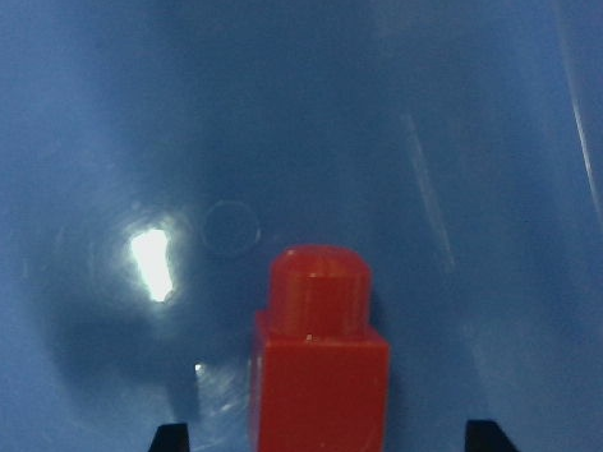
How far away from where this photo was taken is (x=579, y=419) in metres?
0.182

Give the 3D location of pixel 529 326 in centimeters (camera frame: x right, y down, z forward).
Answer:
(6.7, 3.0, 17.7)

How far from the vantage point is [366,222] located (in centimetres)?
16.7

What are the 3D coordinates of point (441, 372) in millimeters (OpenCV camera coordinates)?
(41, 43, 175)

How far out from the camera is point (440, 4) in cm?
16.2

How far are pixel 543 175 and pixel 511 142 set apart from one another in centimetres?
1.4

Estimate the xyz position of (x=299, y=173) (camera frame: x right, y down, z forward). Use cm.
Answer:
(-0.1, -1.4, 16.2)

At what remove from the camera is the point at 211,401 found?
0.166m

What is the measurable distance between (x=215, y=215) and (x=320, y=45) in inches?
2.10

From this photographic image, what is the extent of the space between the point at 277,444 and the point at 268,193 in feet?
0.212

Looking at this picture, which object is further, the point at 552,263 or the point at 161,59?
the point at 552,263

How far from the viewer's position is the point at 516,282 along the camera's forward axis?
17.4 cm

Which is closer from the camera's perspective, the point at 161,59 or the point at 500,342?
the point at 161,59

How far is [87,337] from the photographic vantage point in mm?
159

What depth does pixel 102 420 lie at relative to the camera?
162 millimetres

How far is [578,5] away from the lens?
163mm

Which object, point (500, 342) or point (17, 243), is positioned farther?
point (500, 342)

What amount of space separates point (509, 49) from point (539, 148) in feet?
0.095

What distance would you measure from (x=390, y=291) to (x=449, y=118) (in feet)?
0.168

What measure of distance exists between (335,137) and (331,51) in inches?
0.89

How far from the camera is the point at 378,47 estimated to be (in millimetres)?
161
